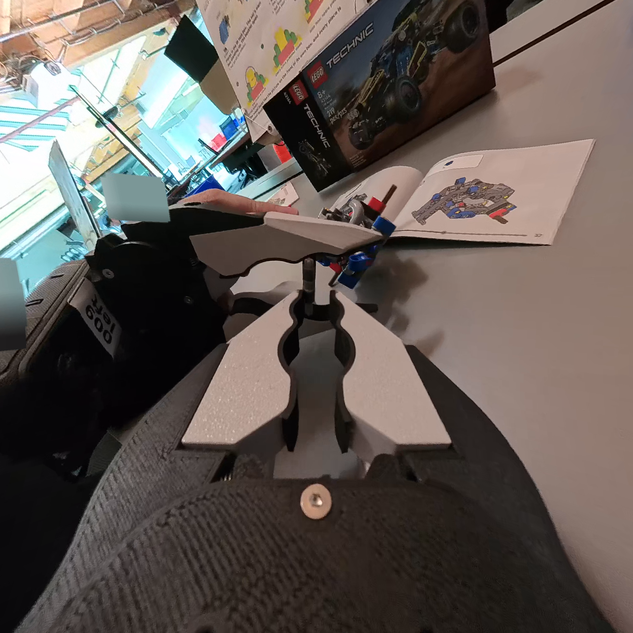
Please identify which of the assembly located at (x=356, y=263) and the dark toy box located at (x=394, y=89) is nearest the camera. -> The assembly is in front.
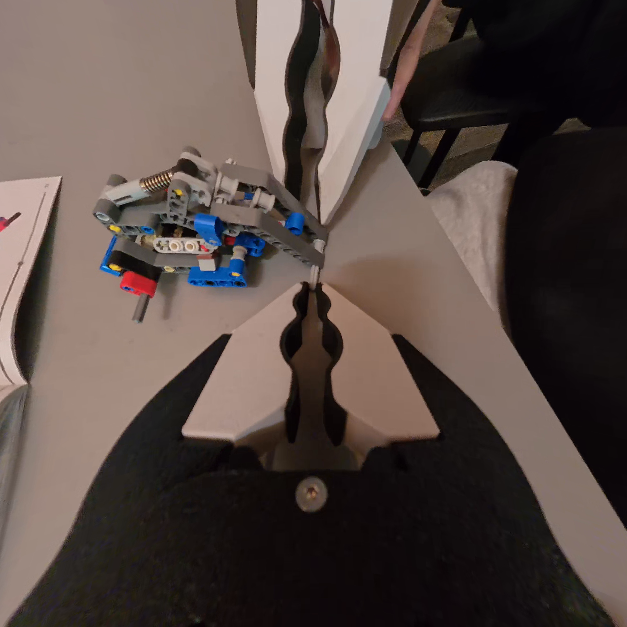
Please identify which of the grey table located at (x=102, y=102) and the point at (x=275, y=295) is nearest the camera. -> The point at (x=275, y=295) is in front.
